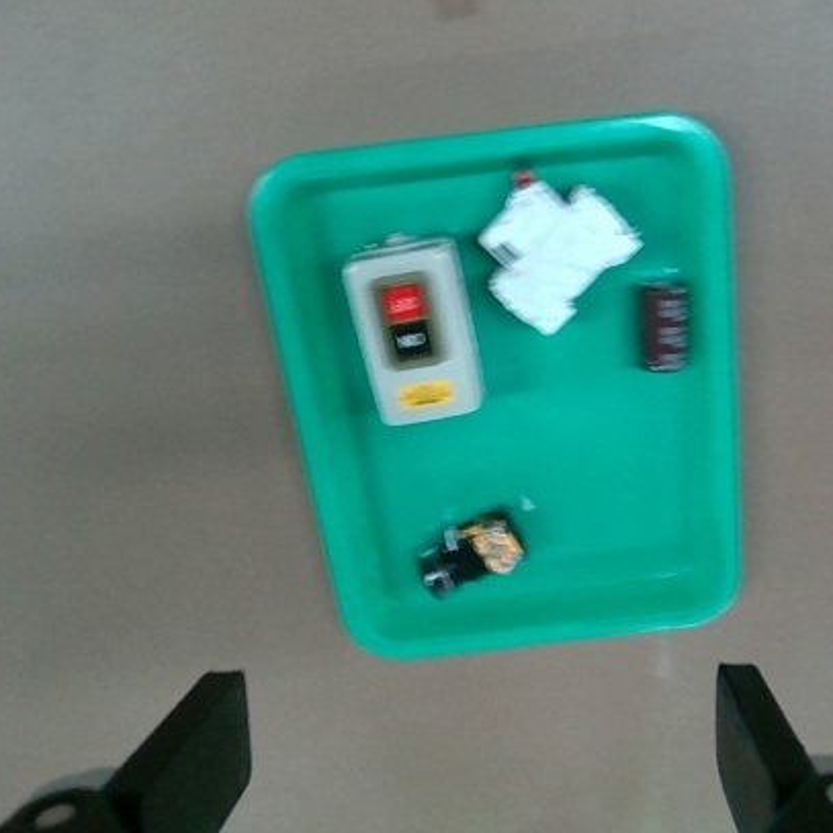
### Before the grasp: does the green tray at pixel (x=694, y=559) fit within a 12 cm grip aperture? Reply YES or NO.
NO

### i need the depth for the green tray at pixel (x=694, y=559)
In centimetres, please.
54.4 cm

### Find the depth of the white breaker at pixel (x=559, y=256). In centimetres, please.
44.2 cm

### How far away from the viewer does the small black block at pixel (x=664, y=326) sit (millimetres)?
465 mm

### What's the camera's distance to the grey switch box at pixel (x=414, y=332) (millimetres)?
435 mm

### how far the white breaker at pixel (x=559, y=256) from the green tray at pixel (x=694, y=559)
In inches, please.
9.3 in

